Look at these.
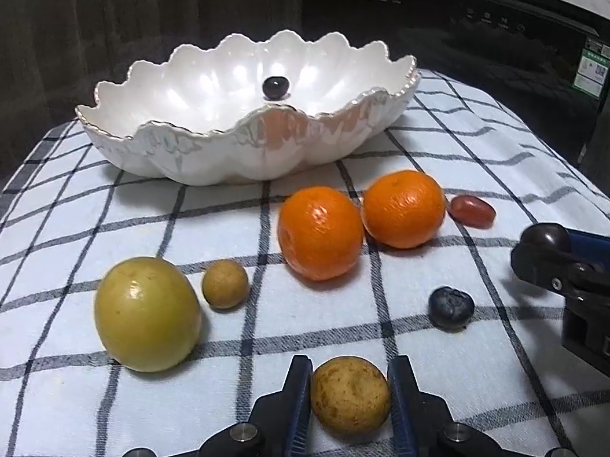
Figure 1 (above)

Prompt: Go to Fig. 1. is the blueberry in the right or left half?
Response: Right

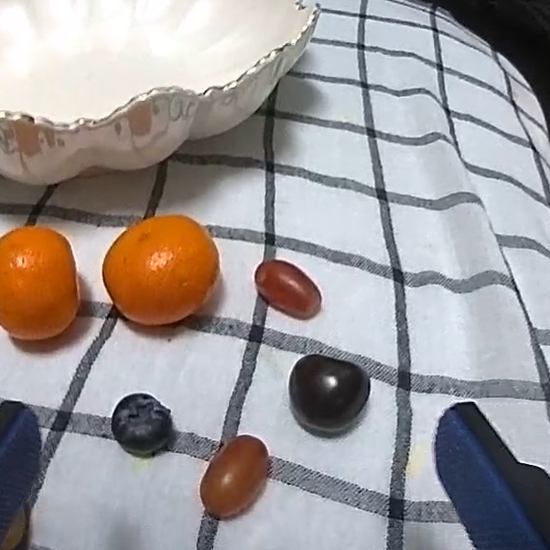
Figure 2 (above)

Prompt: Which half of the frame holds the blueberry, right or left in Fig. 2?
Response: Left

